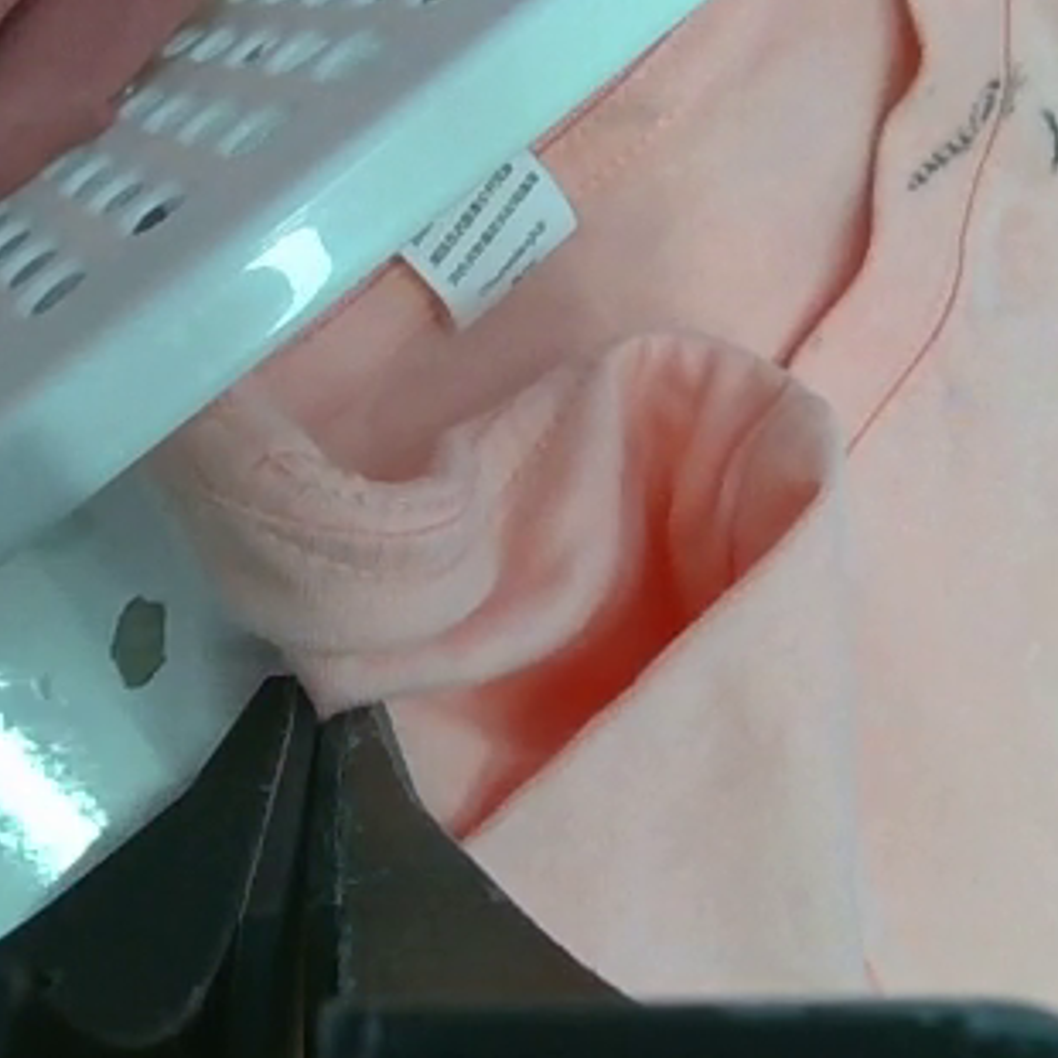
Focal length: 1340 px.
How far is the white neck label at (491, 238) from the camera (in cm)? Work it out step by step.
Physical size ~ 2.4 cm
Endpoints: (431, 288), (558, 184)
Apparent size = sqrt((558 - 431)**2 + (288 - 184)**2) = 164 px
Depth = focal length * physical size / apparent size = 1340 * 2.4 / 164 = 19.6 cm
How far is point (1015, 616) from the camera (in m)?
0.244
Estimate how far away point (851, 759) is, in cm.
22.5
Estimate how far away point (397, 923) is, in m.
0.082
